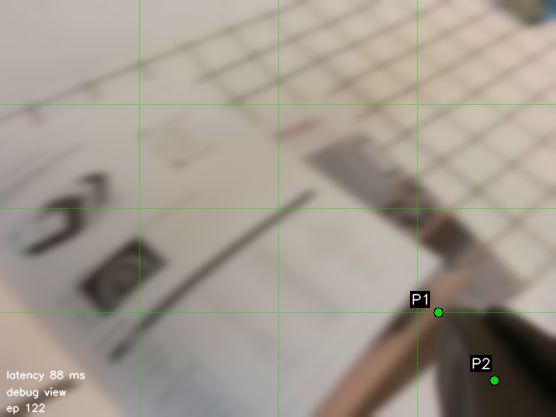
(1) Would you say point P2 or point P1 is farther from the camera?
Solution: Point P1
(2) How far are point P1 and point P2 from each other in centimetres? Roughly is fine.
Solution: 27 centimetres
